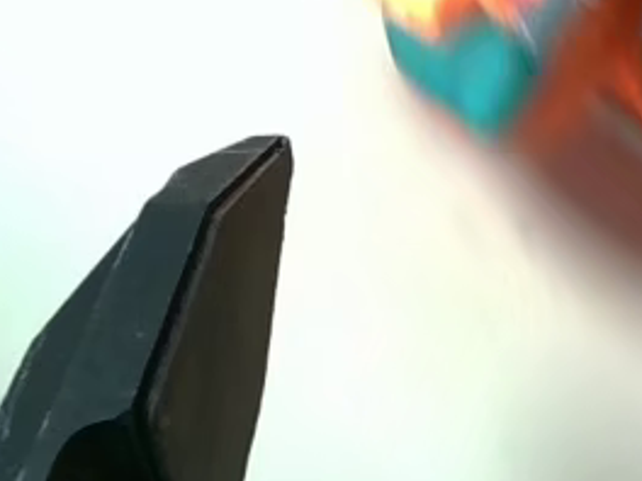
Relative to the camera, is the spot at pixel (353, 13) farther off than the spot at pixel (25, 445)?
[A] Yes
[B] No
[A] Yes

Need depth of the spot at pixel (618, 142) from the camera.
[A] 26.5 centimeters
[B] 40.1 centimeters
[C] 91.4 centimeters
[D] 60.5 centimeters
[A] 26.5 centimeters

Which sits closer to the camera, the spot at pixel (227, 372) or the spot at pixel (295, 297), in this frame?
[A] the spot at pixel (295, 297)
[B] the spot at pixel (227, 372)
[B] the spot at pixel (227, 372)

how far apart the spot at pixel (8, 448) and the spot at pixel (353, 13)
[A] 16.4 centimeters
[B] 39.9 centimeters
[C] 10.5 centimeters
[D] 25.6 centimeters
[D] 25.6 centimeters

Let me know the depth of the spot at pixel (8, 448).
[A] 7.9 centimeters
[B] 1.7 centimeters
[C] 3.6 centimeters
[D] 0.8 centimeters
[A] 7.9 centimeters

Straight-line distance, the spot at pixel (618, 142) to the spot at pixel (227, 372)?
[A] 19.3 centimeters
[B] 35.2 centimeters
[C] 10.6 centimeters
[A] 19.3 centimeters

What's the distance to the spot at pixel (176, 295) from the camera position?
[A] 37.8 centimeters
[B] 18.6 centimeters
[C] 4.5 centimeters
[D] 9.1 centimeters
[D] 9.1 centimeters

